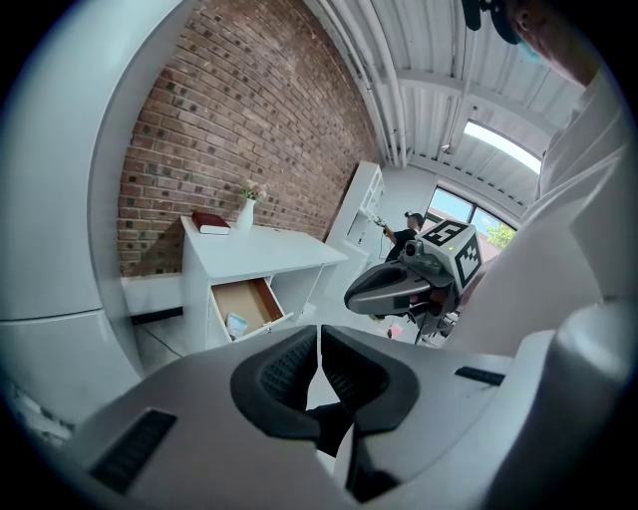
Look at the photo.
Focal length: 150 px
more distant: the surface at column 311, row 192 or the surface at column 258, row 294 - the surface at column 311, row 192
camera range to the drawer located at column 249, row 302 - 2.5 feet
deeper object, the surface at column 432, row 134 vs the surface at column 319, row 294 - the surface at column 432, row 134
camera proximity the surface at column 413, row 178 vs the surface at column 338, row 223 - the surface at column 338, row 223
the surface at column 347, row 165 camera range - 6.8 feet
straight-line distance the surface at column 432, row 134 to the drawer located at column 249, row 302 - 12.5 feet
